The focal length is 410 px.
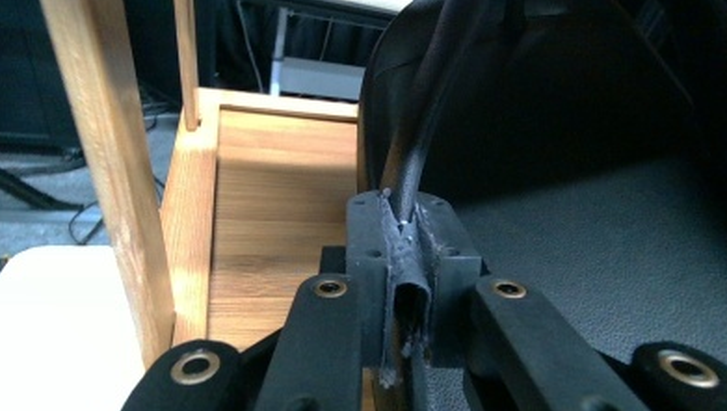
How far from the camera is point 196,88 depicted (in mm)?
212

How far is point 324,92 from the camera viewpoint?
178.3 centimetres

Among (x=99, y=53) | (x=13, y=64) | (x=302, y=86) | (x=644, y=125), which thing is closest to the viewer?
(x=99, y=53)

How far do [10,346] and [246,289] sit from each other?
0.875ft

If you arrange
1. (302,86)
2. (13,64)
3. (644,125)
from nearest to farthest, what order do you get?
(644,125) < (13,64) < (302,86)

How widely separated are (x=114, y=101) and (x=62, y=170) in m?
1.63

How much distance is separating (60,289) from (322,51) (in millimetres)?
1759

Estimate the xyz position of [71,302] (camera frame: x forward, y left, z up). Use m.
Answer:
(0.323, 0.237, -0.079)

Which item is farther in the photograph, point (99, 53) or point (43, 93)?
point (43, 93)

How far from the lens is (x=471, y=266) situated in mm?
78

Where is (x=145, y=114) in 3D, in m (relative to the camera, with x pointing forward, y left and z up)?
(1.777, 0.966, 0.404)

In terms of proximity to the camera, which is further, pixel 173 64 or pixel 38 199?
pixel 173 64

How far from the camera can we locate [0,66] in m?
1.19

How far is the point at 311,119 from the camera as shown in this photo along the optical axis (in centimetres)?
26.2

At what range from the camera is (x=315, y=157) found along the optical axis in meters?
0.22

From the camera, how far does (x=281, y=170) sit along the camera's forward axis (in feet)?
0.68

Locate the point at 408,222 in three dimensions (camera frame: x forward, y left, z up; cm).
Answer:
(9.9, -1.1, -0.4)

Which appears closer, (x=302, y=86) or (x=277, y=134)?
(x=277, y=134)

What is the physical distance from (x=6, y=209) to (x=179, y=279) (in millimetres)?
1416

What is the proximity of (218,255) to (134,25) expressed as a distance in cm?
185.9

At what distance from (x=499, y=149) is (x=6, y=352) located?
0.35m

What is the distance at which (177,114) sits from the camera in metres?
1.84

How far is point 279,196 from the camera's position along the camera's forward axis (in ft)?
0.62
